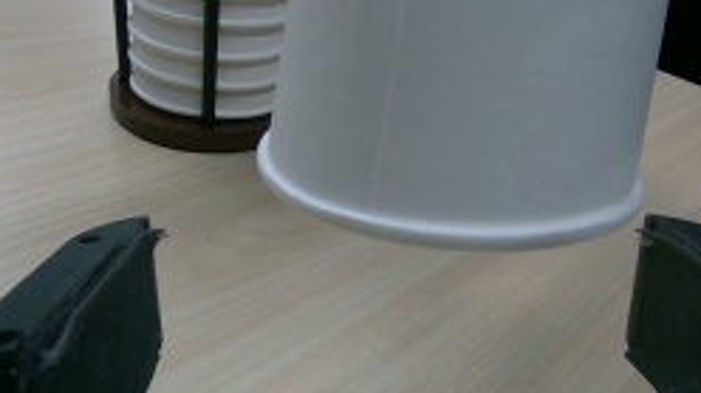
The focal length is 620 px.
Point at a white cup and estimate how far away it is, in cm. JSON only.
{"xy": [479, 7], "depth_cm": 10.0}
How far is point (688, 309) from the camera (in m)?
0.08
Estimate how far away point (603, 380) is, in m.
0.22
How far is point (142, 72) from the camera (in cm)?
30.2
